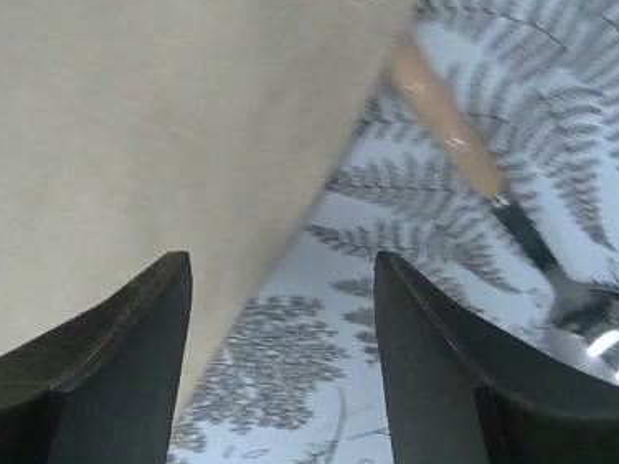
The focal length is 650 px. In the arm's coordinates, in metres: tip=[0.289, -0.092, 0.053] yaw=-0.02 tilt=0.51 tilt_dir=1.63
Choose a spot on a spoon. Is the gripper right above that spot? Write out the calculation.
Spoon: pixel (606, 334)
Where the gripper would land: (289, 195)
Gap right in the picture ≈ 0.098 m
Gap up in the picture ≈ -0.041 m
Picture right, in the arm's axes = (cos(yaw), sin(yaw)) = (cos(-0.02), sin(-0.02)) = (1.000, -0.020)
Picture up, in the arm's axes = (-sin(yaw), cos(yaw)) = (0.020, 1.000)
Move = gap right × picture right + gap up × picture up = 0.098 × (1.000, -0.020) + (-0.041) × (0.020, 1.000) = (0.097, -0.043) m
Goal = tip + move = (0.289, -0.092) + (0.097, -0.043) = (0.386, -0.135) m
Distance to move = √(0.097² + (-0.043)²) = 0.106 m
Lined up (within 0.02 m)? 0.106 ≥ 0.02, so no
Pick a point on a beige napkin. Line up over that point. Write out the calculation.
Beige napkin: pixel (81, 22)
Where the gripper would land: (289, 195)
Gap right in the picture ≈ -0.056 m
Gap up in the picture ≈ 0.050 m
Picture right, in the arm's axes = (cos(yaw), sin(yaw)) = (cos(-0.02), sin(-0.02)) = (1.000, -0.020)
Picture up, in the arm's axes = (-sin(yaw), cos(yaw)) = (0.020, 1.000)
Move = gap right × picture right + gap up × picture up = -0.056 × (1.000, -0.020) + 0.050 × (0.020, 1.000) = (-0.055, 0.051) m
Goal = tip + move = (0.289, -0.092) + (-0.055, 0.051) = (0.234, -0.041) m
Distance to move = √((-0.055)² + 0.051²) = 0.075 m
Already lined up (within 0.02 m)? 0.075 ≥ 0.02, so no
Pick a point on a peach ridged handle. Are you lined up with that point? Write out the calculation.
Peach ridged handle: pixel (411, 75)
Where the gripper would land: (289, 195)
Gap right in the picture ≈ 0.034 m
Gap up in the picture ≈ 0.037 m
Picture right, in the arm's axes = (cos(yaw), sin(yaw)) = (cos(-0.02), sin(-0.02)) = (1.000, -0.020)
Picture up, in the arm's axes = (-sin(yaw), cos(yaw)) = (0.020, 1.000)
Move = gap right × picture right + gap up × picture up = 0.034 × (1.000, -0.020) + 0.037 × (0.020, 1.000) = (0.035, 0.036) m
Goal = tip + move = (0.289, -0.092) + (0.035, 0.036) = (0.324, -0.056) m
Distance to move = √(0.035² + 0.036²) = 0.050 m
Lined up (within 0.02 m)? 0.050 ≥ 0.02, so no
